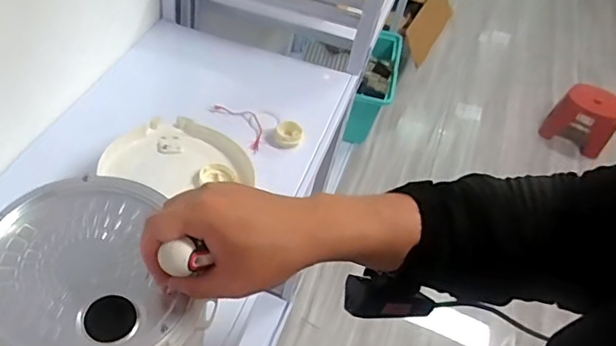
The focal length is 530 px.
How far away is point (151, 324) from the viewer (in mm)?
407

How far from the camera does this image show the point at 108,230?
45.8 cm

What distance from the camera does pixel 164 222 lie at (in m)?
0.369

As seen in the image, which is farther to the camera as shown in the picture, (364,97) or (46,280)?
(364,97)

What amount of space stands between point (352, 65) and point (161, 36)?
37.3cm

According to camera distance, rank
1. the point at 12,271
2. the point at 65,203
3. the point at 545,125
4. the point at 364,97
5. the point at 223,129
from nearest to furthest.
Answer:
1. the point at 12,271
2. the point at 65,203
3. the point at 223,129
4. the point at 364,97
5. the point at 545,125

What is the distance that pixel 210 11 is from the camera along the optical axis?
3.852 ft

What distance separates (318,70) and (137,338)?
0.748 m

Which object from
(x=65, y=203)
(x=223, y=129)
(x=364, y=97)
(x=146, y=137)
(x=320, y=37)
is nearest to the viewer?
(x=65, y=203)

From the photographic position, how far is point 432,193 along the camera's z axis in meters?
0.440

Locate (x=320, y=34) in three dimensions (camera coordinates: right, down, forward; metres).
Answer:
(0.022, -0.290, 1.150)

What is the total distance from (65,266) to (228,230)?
16.3cm

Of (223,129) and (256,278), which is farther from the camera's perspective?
(223,129)

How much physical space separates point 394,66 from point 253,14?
3.795 ft

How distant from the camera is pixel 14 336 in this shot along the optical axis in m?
0.372

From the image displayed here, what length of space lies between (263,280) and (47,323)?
17.2 centimetres

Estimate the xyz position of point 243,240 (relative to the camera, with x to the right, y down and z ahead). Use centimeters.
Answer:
(-4.5, 4.7, 37.1)

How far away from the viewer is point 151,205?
0.479 m

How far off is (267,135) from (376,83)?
1.296 m

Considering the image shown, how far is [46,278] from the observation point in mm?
412

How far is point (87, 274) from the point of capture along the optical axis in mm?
423

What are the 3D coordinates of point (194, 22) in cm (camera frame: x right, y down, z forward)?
(-25.6, -34.1, 119.2)

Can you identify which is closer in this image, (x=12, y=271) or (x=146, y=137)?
(x=12, y=271)
